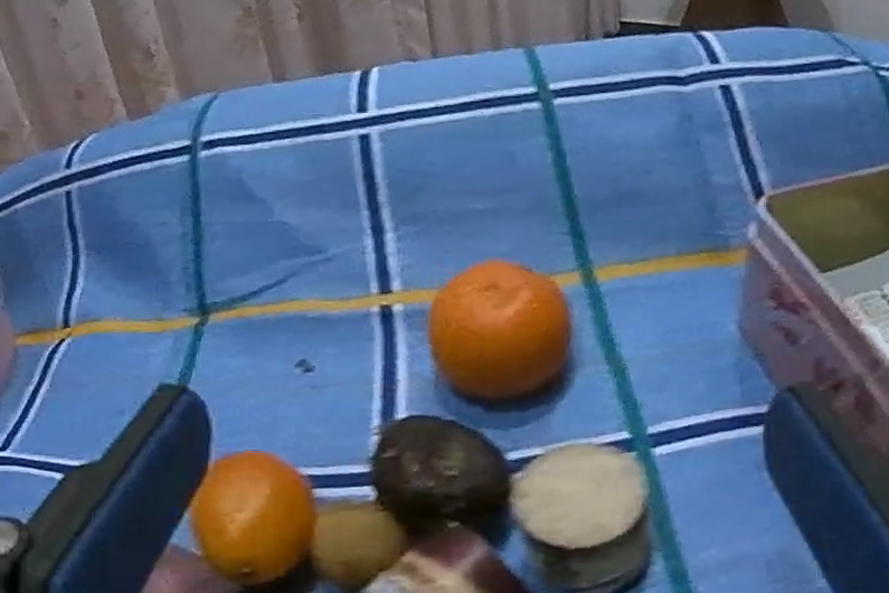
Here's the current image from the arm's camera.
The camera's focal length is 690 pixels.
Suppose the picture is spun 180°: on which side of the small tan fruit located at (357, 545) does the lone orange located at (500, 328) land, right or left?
left
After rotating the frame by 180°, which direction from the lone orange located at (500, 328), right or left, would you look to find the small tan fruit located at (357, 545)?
right
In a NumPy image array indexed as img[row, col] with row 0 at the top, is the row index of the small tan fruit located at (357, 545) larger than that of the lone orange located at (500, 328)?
yes
